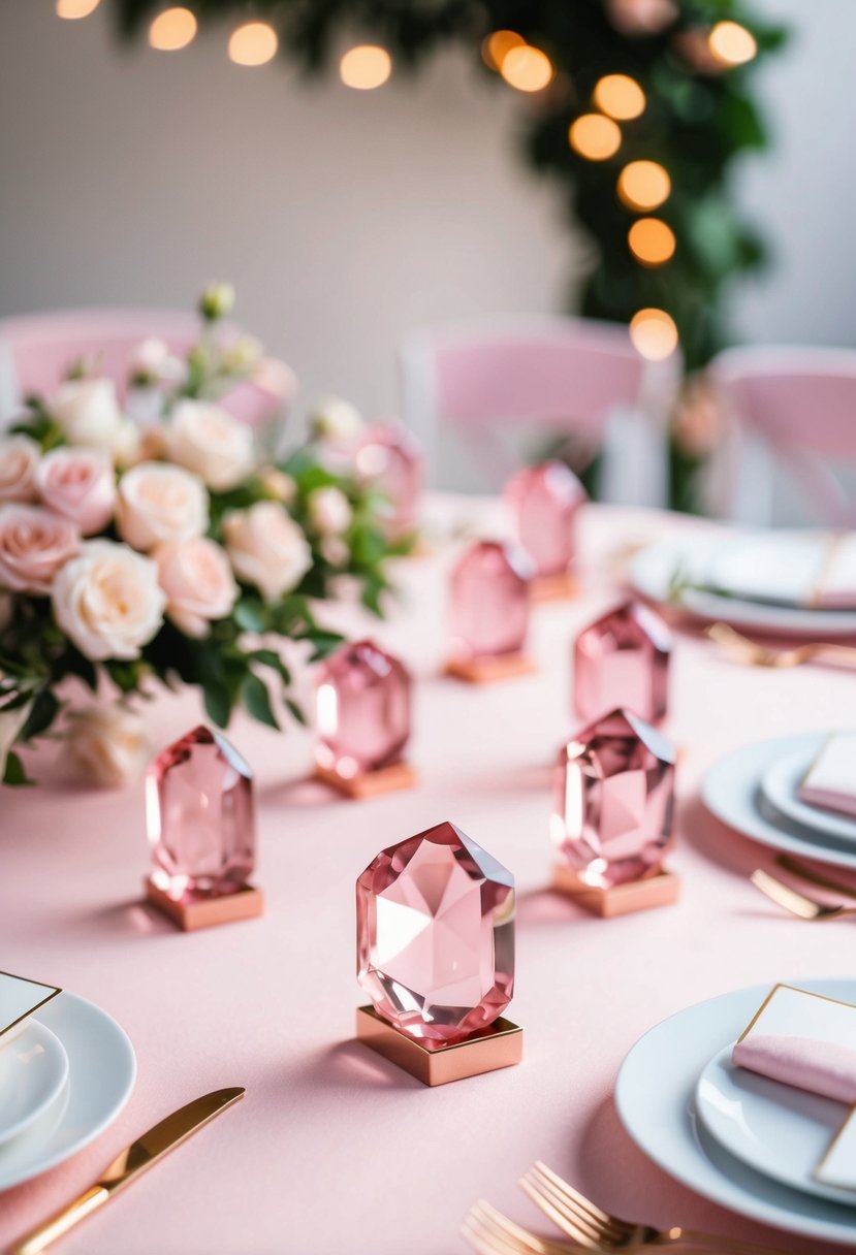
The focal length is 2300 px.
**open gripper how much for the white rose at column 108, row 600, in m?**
I'd estimate 0.065 m.

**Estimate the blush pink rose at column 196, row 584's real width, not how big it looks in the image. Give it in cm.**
Looks like 6.0 cm.

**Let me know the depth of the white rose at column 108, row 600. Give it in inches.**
Somewhere near 54.1 in.

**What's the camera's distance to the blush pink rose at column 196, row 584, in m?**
I'd estimate 1.417 m.

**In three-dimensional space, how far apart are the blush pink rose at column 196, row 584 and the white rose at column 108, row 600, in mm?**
Close to 66 mm.

